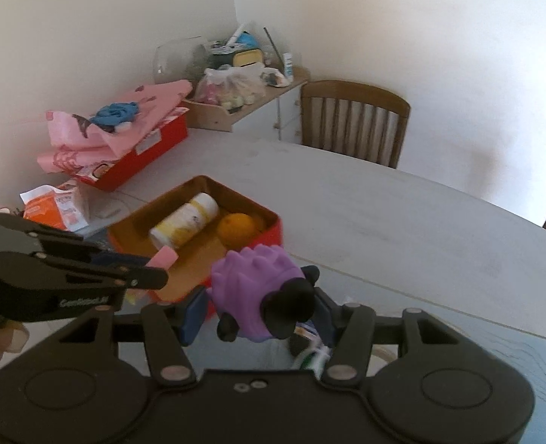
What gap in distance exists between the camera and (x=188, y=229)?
15.18 inches

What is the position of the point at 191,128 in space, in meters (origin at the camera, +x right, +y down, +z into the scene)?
(-0.233, -0.271, 0.757)

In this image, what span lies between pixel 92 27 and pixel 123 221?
24.56 inches

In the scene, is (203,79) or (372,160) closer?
(203,79)

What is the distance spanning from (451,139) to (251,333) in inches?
47.11

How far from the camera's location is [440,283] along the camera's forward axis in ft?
1.103

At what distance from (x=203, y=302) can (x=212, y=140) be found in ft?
2.060

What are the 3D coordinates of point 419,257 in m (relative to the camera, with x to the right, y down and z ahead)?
(0.216, 0.051, 0.373)

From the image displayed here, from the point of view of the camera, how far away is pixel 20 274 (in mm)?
96

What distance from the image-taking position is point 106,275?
0.492ft

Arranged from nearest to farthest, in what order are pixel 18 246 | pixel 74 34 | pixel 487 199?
1. pixel 18 246
2. pixel 74 34
3. pixel 487 199

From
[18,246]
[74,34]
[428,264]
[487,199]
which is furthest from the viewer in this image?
[487,199]

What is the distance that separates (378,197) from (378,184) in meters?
0.043

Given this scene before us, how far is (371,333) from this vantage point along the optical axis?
75 mm

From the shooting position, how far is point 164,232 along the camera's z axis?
0.364 m

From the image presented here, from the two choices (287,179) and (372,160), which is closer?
(287,179)

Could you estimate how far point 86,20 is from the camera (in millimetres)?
486

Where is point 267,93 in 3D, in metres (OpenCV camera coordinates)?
(-0.014, -0.438, 0.892)

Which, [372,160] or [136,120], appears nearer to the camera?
[136,120]

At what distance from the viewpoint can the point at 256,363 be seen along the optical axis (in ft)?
0.905

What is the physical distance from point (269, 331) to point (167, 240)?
0.936 feet

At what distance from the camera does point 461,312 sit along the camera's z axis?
0.978ft

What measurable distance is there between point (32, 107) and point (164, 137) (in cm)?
37.7
